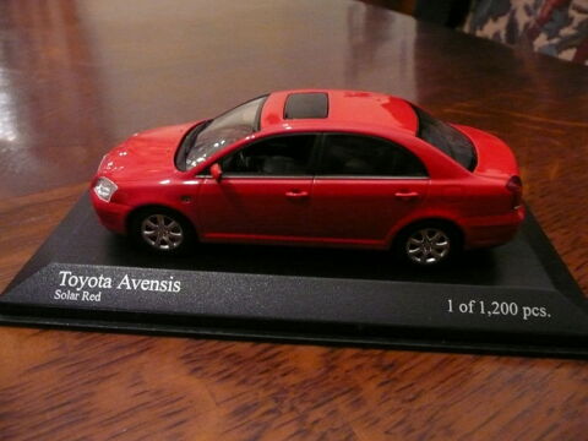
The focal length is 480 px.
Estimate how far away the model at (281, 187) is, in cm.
12.3
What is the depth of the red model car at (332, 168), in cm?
12.3
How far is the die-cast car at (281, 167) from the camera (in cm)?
12.3
